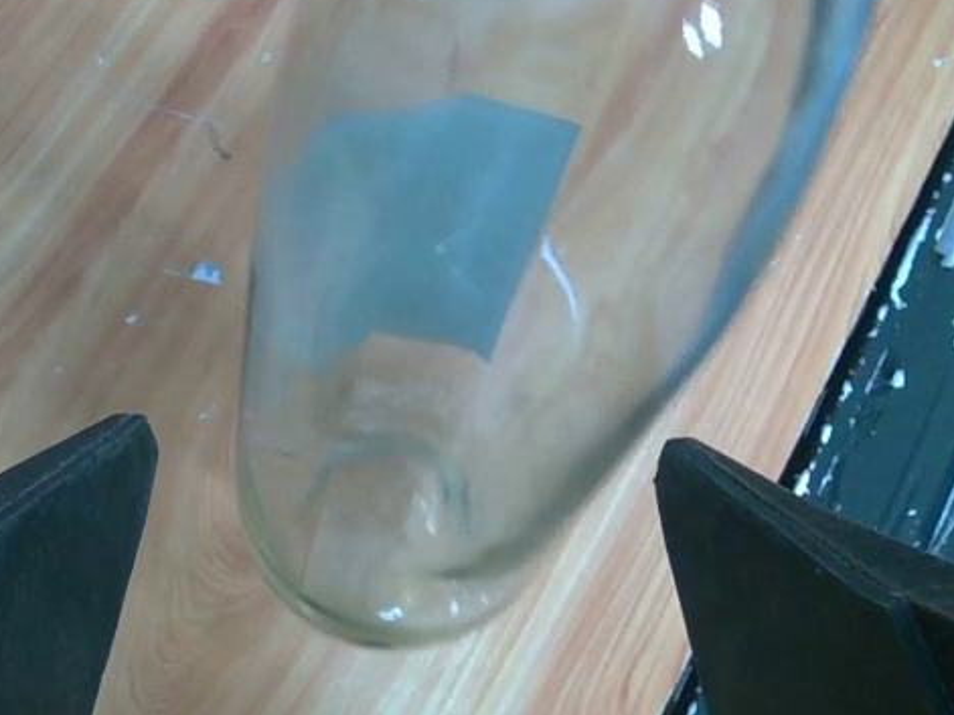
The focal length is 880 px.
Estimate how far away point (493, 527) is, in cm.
30.9
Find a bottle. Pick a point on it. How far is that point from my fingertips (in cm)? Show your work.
Where the fingertips would meet: pixel (402, 444), depth ≈ 14.9 cm
Bottle: pixel (590, 1), depth ≈ 33.7 cm
Ahead = object depth − fingertip depth = 33.7 − 14.9 = 18.8 cm
Right of the fingertips ≈ 7.2 cm
Down from the fingertips ≈ -14.8 cm
Total distance = √(ahead² + right² + down²) = √(18.8² + 7.2² + (-14.8)²) = 25.0 cm
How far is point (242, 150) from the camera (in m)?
0.305
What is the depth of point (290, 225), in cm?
30.4
